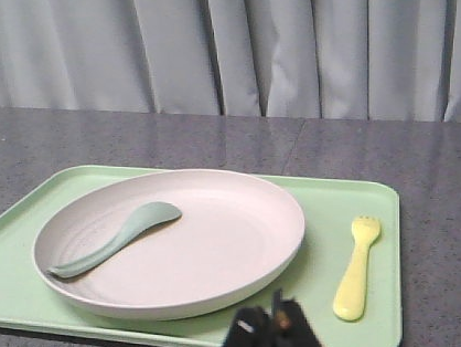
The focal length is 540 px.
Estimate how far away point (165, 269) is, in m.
0.453
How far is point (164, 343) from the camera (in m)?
0.363
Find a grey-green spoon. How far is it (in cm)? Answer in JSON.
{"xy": [153, 213], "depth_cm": 51.0}
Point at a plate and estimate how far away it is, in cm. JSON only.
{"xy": [236, 235], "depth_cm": 49.9}
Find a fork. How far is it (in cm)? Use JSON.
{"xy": [349, 302], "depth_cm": 39.8}
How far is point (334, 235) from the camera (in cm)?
49.5
